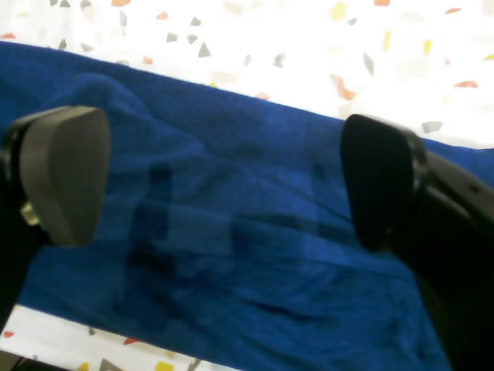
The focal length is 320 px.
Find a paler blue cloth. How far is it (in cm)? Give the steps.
Location: (224, 273)
Endpoints: (118, 332), (181, 81)
Apparent size = √((181 - 118)² + (332 - 81)²) = 259 px
Actual size ≈ 18.3 cm
Depth = focal length · actual size / apparent size = 320 · 18.3 / 259 = 22.6 cm
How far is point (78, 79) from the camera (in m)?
0.223
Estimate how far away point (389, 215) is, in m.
0.071
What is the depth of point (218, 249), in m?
0.213
